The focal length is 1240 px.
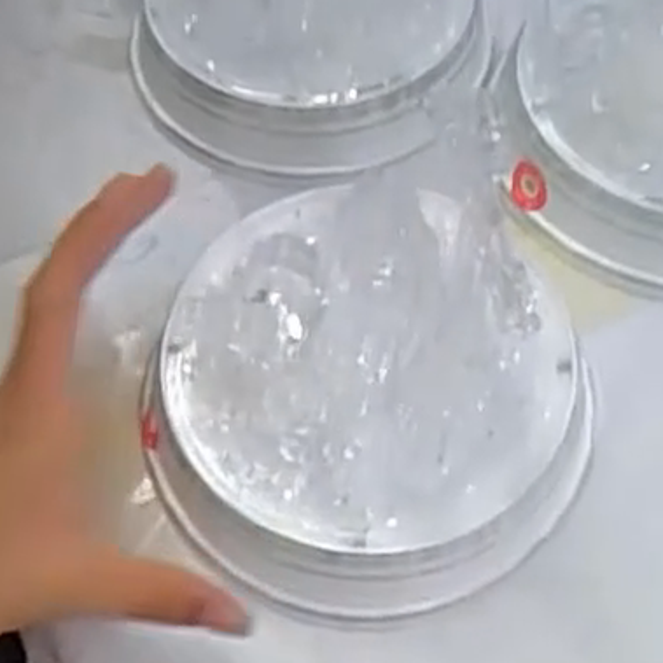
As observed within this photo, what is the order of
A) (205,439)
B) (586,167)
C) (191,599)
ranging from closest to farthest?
(191,599)
(205,439)
(586,167)

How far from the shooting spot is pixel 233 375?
16.68 inches

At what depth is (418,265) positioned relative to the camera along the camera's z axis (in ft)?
1.411

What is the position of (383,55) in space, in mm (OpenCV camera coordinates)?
(22, -114, 503)

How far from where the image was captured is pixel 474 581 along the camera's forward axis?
0.405m

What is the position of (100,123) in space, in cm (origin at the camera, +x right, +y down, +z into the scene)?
(-10.1, -9.0, 53.5)

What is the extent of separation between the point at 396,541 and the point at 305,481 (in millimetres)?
34

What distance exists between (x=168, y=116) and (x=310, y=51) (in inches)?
2.55

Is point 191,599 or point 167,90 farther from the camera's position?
point 167,90

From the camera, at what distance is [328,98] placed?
1.578ft

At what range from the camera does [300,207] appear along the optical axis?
0.449 meters

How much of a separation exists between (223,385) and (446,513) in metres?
0.087

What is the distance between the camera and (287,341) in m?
0.417

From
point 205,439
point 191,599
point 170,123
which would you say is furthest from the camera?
point 170,123

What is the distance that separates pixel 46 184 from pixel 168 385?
188mm

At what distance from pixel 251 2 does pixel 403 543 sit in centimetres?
23.3

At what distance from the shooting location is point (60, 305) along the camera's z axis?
0.356 meters

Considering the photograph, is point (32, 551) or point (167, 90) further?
point (167, 90)

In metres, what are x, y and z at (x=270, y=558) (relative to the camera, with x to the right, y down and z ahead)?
(-0.019, 0.070, 0.400)

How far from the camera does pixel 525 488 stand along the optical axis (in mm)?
395

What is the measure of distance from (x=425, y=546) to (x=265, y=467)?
2.21 inches

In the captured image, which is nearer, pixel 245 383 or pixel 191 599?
pixel 191 599

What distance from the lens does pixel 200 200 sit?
0.495m
